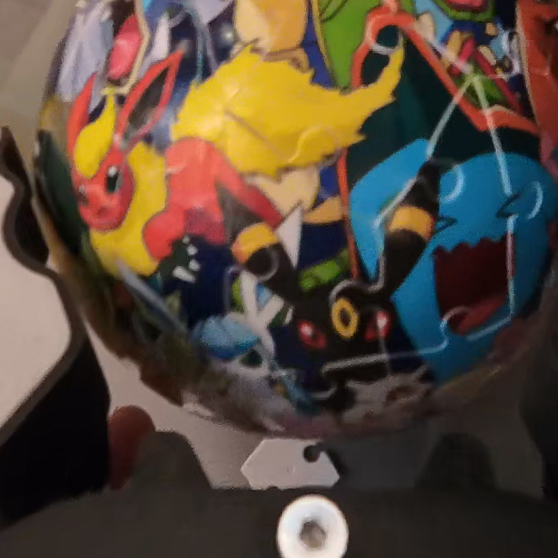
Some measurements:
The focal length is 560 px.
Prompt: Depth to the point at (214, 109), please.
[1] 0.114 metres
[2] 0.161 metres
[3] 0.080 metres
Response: 3

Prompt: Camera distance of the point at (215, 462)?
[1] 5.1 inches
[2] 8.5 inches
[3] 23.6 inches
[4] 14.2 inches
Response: 2

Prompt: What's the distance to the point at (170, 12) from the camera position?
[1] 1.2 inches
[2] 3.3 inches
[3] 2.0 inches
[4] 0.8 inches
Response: 2

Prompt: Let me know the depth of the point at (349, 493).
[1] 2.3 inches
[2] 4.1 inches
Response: 1

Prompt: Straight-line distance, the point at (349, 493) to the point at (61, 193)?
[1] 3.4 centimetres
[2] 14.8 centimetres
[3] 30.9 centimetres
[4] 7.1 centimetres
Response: 4

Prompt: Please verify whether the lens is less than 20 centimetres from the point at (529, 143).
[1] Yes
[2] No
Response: 1

